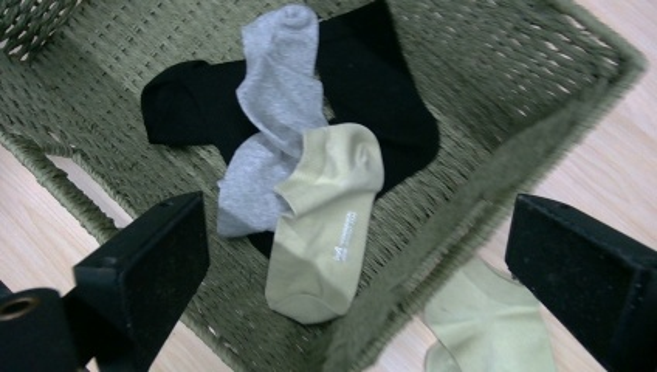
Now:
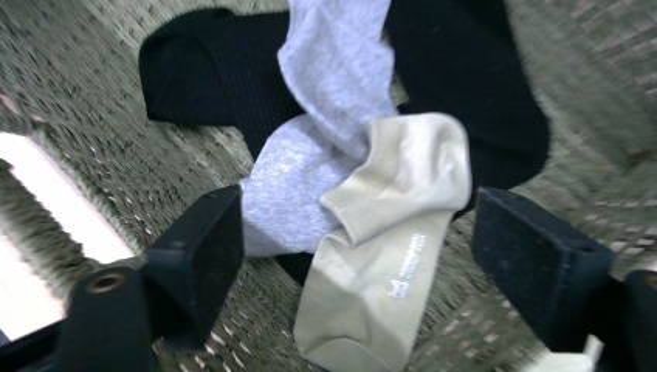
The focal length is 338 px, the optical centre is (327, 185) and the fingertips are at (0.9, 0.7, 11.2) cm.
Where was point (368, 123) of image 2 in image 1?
[302, 133]
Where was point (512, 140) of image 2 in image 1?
[409, 138]
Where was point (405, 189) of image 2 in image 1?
[332, 177]
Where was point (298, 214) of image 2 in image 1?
[260, 201]
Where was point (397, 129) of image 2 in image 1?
[322, 135]
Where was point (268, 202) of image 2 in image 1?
[238, 194]
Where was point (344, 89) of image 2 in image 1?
[287, 111]
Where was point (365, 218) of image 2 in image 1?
[305, 200]
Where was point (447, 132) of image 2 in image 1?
[360, 135]
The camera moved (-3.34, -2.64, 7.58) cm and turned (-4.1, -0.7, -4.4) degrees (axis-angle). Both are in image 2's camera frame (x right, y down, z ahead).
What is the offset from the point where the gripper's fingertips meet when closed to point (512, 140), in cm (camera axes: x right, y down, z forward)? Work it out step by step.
Match in image 1: (409, 138)
Lens distortion: small
Corrected for the turn = (409, 138) rotated by (4.1, 0.7, 4.4) degrees = (419, 120)
Disparity in x = 419 − 512 = -93 px
Pixels from centre = 419 − 327 = 92 px
Depth = (focal length × move right − pixels from centre × move ahead) / disparity = (338 × (-3.34) − 92 × 7.58) / (-93) = (-1128.92 − 697.36) / (-93) = -1826.28 / (-93) = 19.6 cm
Right of the camera = (x − centre x) × depth / focal length = (512 − 327) × 19.6 / 338 = 10.7 cm
Down from the camera = (y − centre y) × depth / focal length = (140 − 185) × 19.6 / 338 = -2.6 cm
Offset = (right, down, depth) − fingertips = (10.7, -2.6, 19.6) − (0.9, 0.7, 11.2) = (9.8, -3.3, 8.4) cm
Is that point where the fingertips would close? no
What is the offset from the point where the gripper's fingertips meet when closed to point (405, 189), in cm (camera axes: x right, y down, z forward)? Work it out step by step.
Match in image 1: (332, 177)
Lens distortion: small
Corrected for the turn = (332, 177) rotated by (4.1, 0.7, 4.4) degrees = (338, 153)
Disparity in x = 338 − 405 = -67 px
Pixels from centre = 338 − 327 = 11 px
Depth = (focal length × move right − pixels from centre × move ahead) / disparity = (338 × (-3.34) − 11 × 7.58) / (-67) = (-1128.92 − 83.38) / (-67) = -1212.3 / (-67) = 18.1 cm
Right of the camera = (x − centre x) × depth / focal length = (405 − 327) × 18.1 / 338 = 4.2 cm
Down from the camera = (y − centre y) × depth / focal length = (189 − 185) × 18.1 / 338 = 0.2 cm
Offset = (right, down, depth) − fingertips = (4.2, 0.2, 18.1) − (0.9, 0.7, 11.2) = (3.3, -0.5, 6.9) cm
Is that point where the fingertips would close? no
